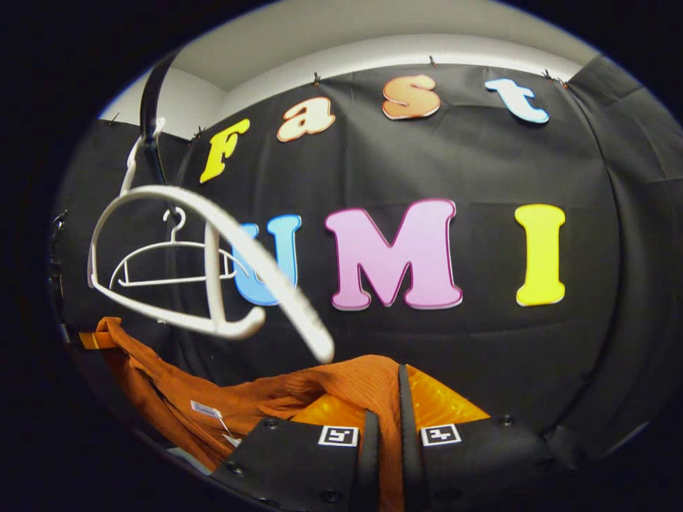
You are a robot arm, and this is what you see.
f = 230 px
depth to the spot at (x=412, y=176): 0.52 m
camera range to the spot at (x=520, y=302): 0.39 m
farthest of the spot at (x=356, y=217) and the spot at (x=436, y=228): the spot at (x=356, y=217)
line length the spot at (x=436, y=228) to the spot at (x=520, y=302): 0.29 m
